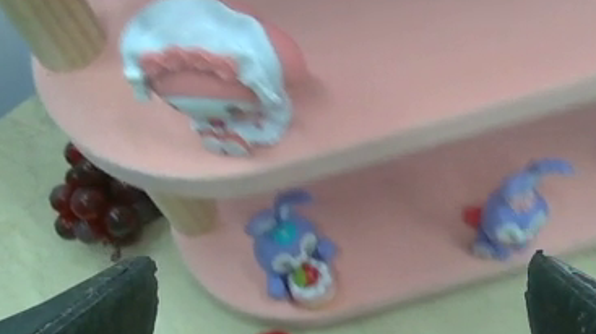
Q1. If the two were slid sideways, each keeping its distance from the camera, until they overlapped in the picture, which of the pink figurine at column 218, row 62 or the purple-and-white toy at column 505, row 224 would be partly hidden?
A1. The purple-and-white toy.

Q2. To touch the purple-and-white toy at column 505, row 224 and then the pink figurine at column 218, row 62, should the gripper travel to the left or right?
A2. Left.

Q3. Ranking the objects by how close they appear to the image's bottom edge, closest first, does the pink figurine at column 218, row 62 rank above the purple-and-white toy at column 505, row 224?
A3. No.

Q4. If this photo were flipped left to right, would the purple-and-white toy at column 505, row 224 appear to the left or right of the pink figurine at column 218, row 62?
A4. Left.

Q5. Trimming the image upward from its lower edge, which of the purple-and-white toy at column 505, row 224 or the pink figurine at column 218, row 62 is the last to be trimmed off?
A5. The pink figurine.

